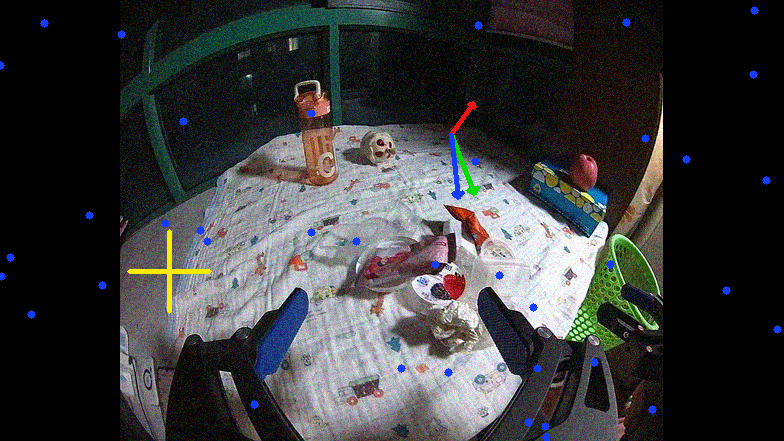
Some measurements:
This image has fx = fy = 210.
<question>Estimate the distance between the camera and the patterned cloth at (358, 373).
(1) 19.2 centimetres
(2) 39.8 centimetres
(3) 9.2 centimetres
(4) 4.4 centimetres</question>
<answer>(1) 19.2 centimetres</answer>
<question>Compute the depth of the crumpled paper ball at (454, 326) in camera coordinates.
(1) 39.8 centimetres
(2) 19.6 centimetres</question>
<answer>(2) 19.6 centimetres</answer>
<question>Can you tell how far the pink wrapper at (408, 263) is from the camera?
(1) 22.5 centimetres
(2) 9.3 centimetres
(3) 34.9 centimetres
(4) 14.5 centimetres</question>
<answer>(1) 22.5 centimetres</answer>
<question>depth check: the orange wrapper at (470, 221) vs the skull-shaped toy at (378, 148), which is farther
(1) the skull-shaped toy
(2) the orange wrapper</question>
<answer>(1) the skull-shaped toy</answer>
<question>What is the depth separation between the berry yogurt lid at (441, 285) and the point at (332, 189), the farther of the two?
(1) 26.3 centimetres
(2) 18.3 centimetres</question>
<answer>(2) 18.3 centimetres</answer>
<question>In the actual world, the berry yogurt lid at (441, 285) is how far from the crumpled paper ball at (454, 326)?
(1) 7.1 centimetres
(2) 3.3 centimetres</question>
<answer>(1) 7.1 centimetres</answer>
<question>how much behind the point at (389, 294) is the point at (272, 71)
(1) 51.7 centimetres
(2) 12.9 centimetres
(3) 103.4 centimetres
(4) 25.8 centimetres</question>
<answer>(2) 12.9 centimetres</answer>
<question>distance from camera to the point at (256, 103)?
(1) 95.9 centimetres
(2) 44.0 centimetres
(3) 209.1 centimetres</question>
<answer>(2) 44.0 centimetres</answer>
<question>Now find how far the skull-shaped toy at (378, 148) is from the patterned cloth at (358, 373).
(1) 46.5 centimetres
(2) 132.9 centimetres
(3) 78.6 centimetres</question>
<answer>(1) 46.5 centimetres</answer>
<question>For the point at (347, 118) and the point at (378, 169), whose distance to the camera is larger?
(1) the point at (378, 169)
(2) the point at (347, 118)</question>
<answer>(2) the point at (347, 118)</answer>
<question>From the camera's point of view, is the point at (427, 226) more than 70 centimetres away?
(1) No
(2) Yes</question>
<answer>(1) No</answer>
